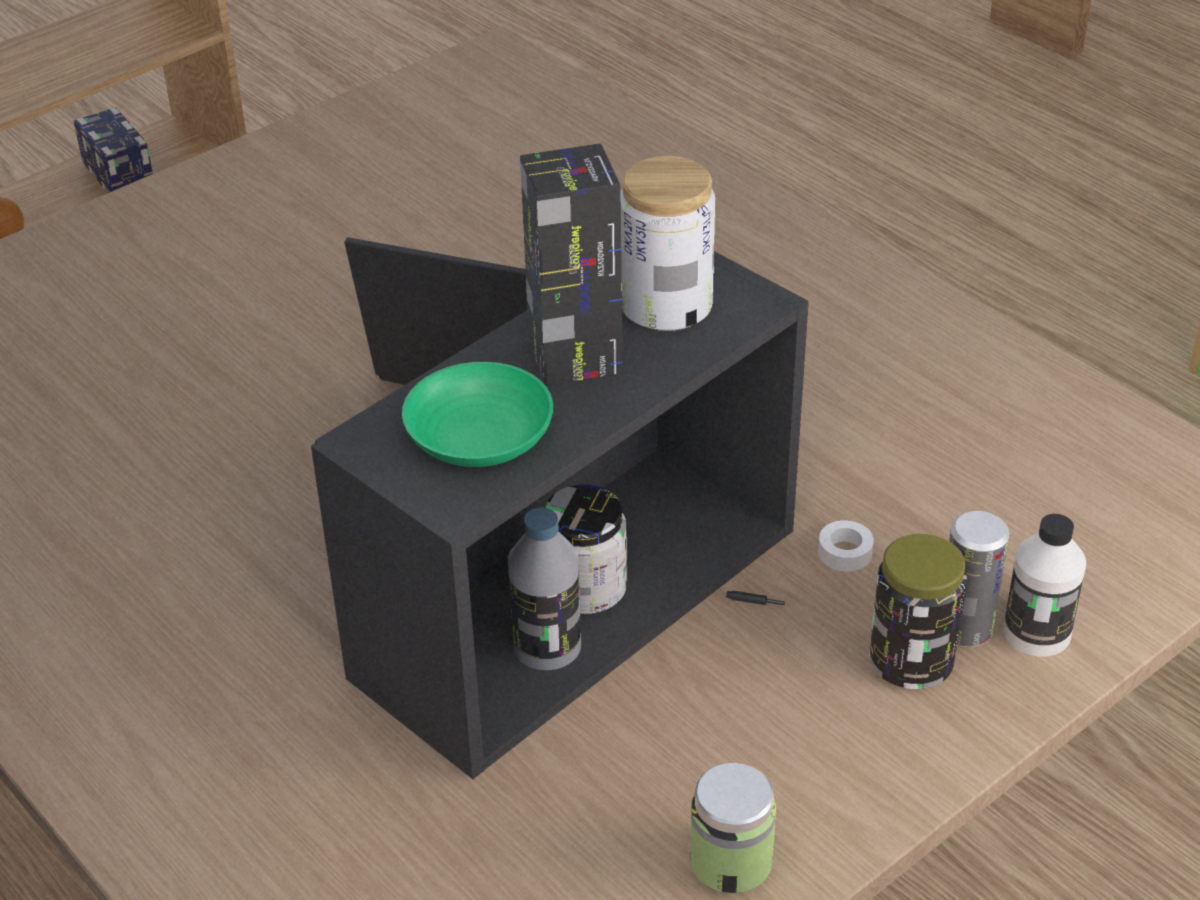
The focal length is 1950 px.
Q: How much is the distance from the jar located at [732, 828] to the can located at [980, 571]? I need it in m.
A: 0.37 m
Q: hey which is further back, the plug located at [751, 598] or the jar located at [732, 828]
A: My answer is the plug.
Q: Compute the depth of point [51, 4] in camera coordinates. I need it in m.
A: That's 4.28 m.
Q: Distance from camera to the can located at [980, 571]: does it exceed 4 m? Answer yes or no.
A: no
Q: Does point [670, 443] fall at a range of less than 0.84 m from the camera? Answer yes or no.
A: no
Q: Looking at this photo, what's the depth of point [597, 491]? I need it in m.
A: Somewhere near 1.84 m.
